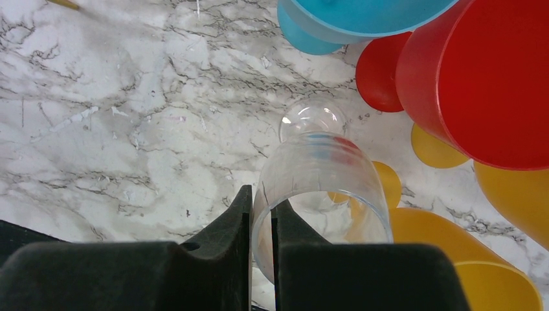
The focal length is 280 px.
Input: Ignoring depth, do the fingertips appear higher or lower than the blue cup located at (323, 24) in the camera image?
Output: lower
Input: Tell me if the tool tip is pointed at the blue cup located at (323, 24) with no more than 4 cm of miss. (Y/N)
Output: N
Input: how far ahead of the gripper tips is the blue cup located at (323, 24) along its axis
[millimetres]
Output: 25 mm
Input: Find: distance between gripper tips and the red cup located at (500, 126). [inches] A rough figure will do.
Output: 5 in
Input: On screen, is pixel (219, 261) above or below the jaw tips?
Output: below
